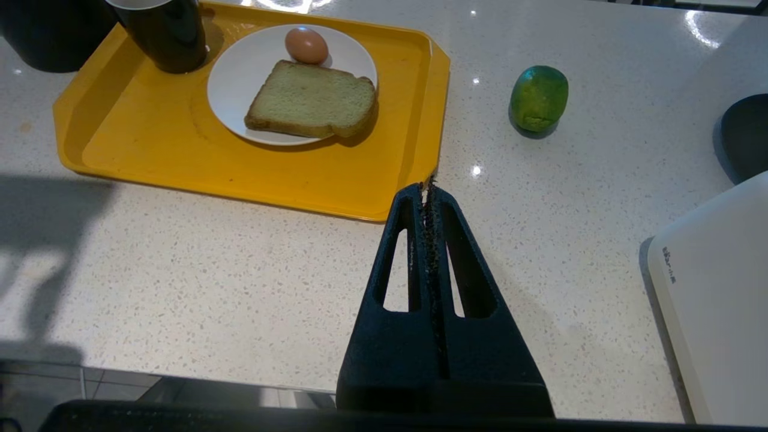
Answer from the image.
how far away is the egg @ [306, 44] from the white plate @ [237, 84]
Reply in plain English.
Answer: The white plate @ [237, 84] and the egg @ [306, 44] are 0.097 m apart.
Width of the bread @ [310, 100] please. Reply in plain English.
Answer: The real-world width of the bread @ [310, 100] is close to 0.140 m.
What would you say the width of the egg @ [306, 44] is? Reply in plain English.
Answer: The egg @ [306, 44] is roughly 0.055 m across.
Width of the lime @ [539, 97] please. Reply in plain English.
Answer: The lime @ [539, 97] is approximately 0.061 m in width.
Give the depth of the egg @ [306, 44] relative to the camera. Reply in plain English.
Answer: The camera sees the egg @ [306, 44] at a depth of 0.466 m.
